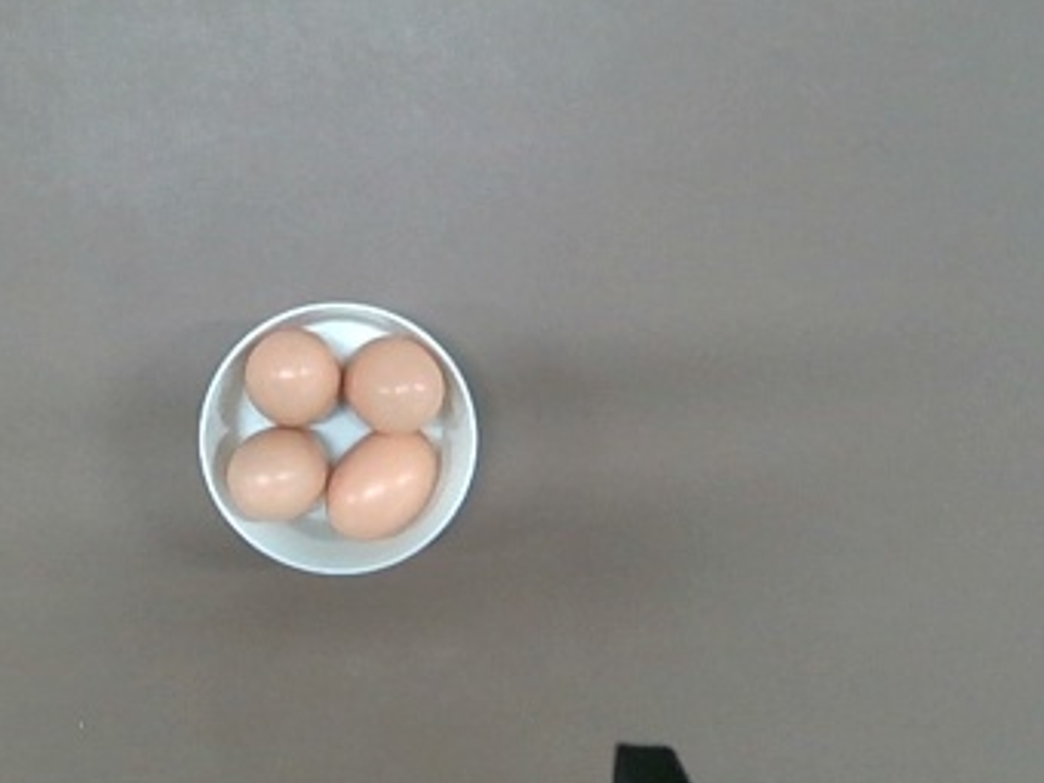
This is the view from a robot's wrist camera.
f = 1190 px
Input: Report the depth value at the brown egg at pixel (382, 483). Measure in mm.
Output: Estimated at 509 mm.
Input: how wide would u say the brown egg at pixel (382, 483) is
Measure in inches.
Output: Best guess: 1.8 in.
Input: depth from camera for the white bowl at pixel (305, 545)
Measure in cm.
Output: That's 52.2 cm.
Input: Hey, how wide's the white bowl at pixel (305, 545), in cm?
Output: I'd put it at 12.0 cm.
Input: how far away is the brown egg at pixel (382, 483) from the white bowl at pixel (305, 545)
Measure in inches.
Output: roughly 1.8 in
